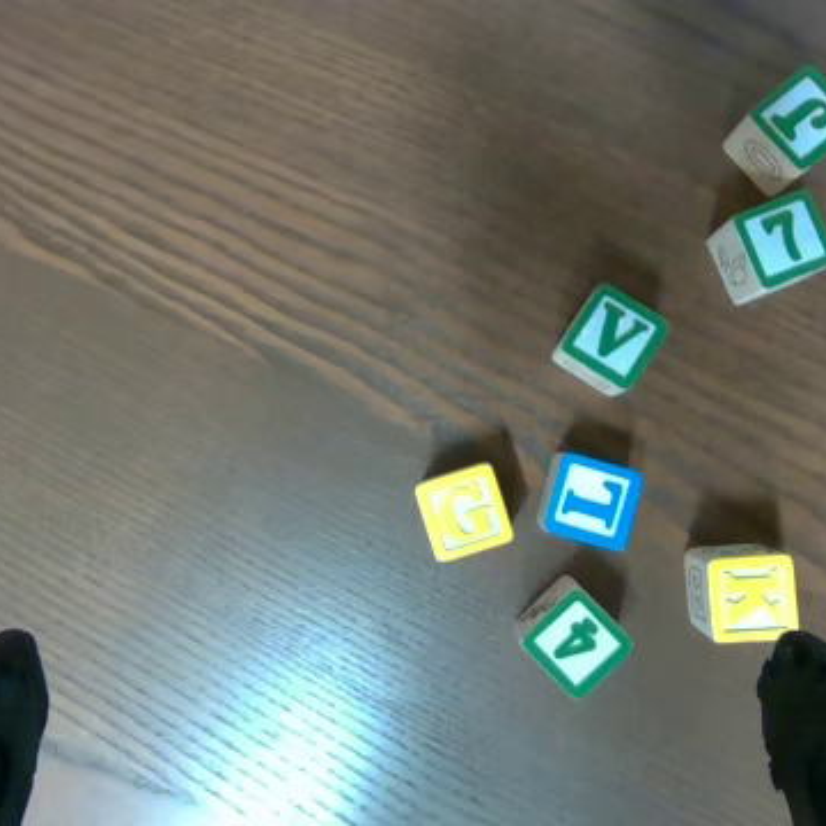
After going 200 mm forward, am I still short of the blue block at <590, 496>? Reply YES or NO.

NO

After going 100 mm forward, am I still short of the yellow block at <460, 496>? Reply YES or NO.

YES

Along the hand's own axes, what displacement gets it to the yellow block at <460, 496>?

24 mm right / 77 mm down / 164 mm forward

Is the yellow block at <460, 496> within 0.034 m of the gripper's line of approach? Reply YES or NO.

NO

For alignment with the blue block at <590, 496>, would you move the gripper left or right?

Right

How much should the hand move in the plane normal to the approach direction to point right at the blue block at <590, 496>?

72 mm right / 74 mm down

